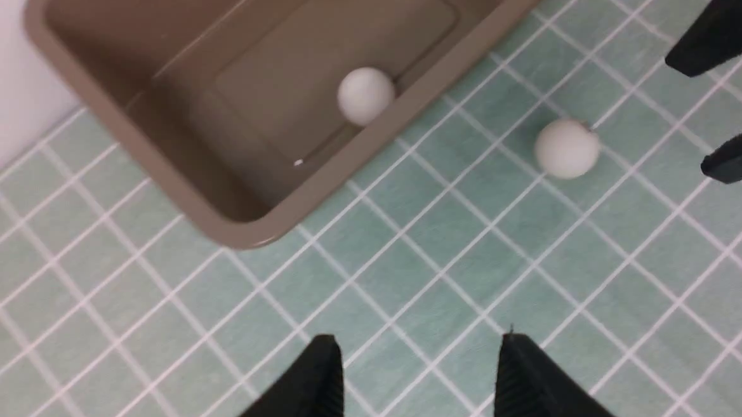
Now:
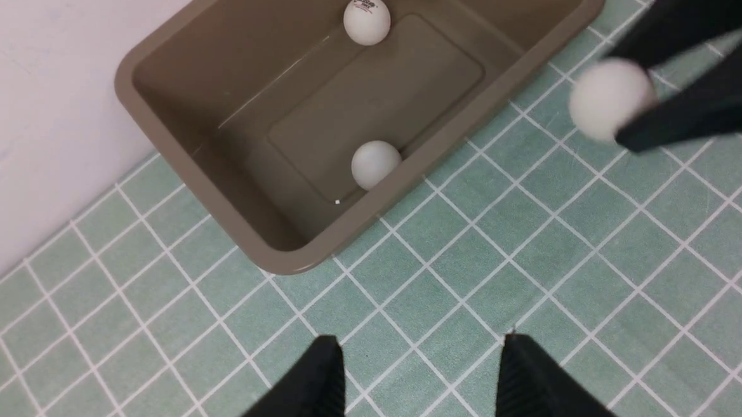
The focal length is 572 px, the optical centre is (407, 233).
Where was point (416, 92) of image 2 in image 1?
[387, 36]
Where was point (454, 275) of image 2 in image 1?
[432, 244]
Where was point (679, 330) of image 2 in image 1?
[673, 301]
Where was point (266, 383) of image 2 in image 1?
[227, 364]
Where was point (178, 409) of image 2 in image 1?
[129, 392]
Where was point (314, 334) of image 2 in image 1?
[280, 310]
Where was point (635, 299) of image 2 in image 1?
[626, 269]
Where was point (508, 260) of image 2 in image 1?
[490, 227]
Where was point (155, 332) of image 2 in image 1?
[97, 308]
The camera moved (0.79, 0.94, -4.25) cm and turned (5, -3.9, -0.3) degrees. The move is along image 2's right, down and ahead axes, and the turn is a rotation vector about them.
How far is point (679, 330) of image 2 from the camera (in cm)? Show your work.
Match in image 1: (673, 301)
Lens distortion: small
Corrected for the turn = (673, 301) rotated by (-5, 3.9, 0.3) degrees = (726, 357)
Disparity in x = 726 − 679 = 47 px
Pixels from centre = 726 − 407 = 319 px
Depth = (focal length × move right − pixels from centre × move ahead) ÷ disparity = (572 × 0.79 − 319 × (-4.25)) ÷ 47 = (451.88 − (-1355.75)) ÷ 47 = 1807.63 ÷ 47 = 38.5 cm
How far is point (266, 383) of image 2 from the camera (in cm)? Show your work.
Match in image 1: (227, 364)
Lens distortion: small
Corrected for the turn = (227, 364) rotated by (-5, 3.9, 0.3) degrees = (264, 414)
Disparity in y = 414 − 383 = 31 px
Pixels from centre = 414 − 233 = 181 px
Depth = (focal length × move down − pixels from centre × move ahead) ÷ disparity = (572 × 0.94 − 181 × (-4.25)) ÷ 31 = (537.68 − (-769.25)) ÷ 31 = 1306.93 ÷ 31 = 42.2 cm
